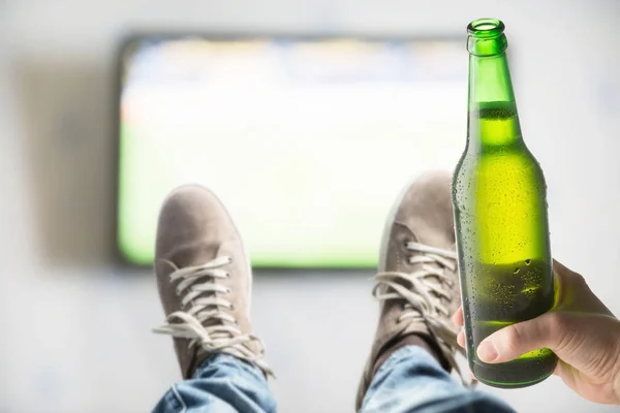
Question: Compare the depth of the green beer bottle at (499, 217) and the beige suede sneaker at (417, 274); which is closer to the camera?
A: the beige suede sneaker
B: the green beer bottle
Answer: B: the green beer bottle

Question: What's the minimum gripper opening that fits around the green beer bottle at (499, 217)?
A: 9.7 centimeters
B: 3.3 centimeters
C: 5.7 centimeters
D: 16.7 centimeters
Answer: C: 5.7 centimeters

Question: How long would the green beer bottle at (499, 217) be if I held it up to a ruler?
A: 42.9 centimeters
B: 146.3 centimeters
C: 23.2 centimeters
D: 79.2 centimeters
Answer: C: 23.2 centimeters

